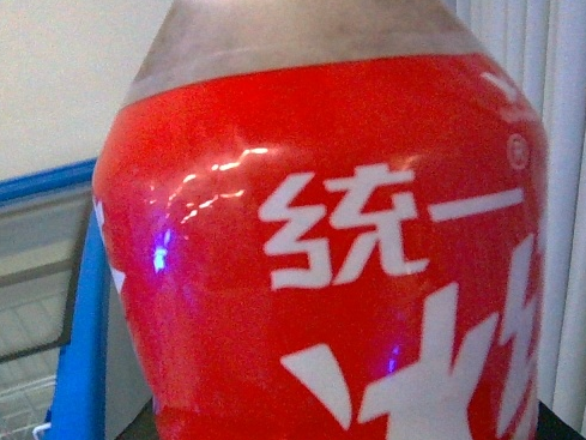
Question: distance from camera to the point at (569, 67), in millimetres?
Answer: approximately 351 mm

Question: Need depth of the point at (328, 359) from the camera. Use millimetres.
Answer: approximately 60 mm

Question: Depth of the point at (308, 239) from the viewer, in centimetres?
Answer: approximately 5.8 cm

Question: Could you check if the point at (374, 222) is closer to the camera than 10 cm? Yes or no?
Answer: yes

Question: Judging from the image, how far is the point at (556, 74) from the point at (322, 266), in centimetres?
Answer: approximately 38.2 cm

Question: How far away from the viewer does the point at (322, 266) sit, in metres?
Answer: approximately 0.058 m

